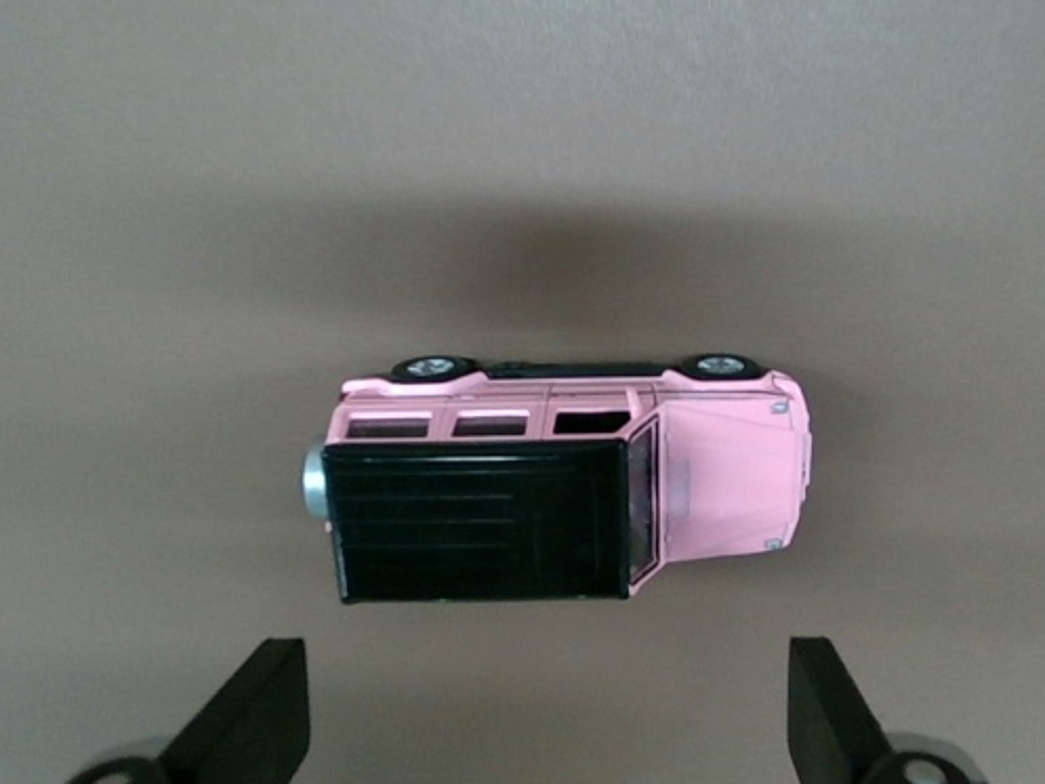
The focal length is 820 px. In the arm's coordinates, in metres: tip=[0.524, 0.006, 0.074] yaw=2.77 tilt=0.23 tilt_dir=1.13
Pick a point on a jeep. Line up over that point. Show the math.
Jeep: pixel (722, 471)
Spot straight below the gripper: (560, 555)
Error right in the image ≈ 0.041 m
Error up in the image ≈ 0.013 m
Image right, in the arm's axes = (cos(yaw), sin(yaw)) = (cos(2.77), sin(2.77)) = (-0.932, 0.363)
Image up, in the arm's axes = (-sin(yaw), cos(yaw)) = (-0.363, -0.932)
Move = error right × image right + error up × image up = 0.041 × (-0.932, 0.363) + 0.013 × (-0.363, -0.932) = (-0.043, 0.003) m
Goal = tip + move = (0.524, 0.006) + (-0.043, 0.003) = (0.481, 0.009) m
Distance to move = √((-0.043)² + 0.003²) = 0.043 m
Already lined up (within 0.02 m)? 0.043 ≥ 0.02, so no
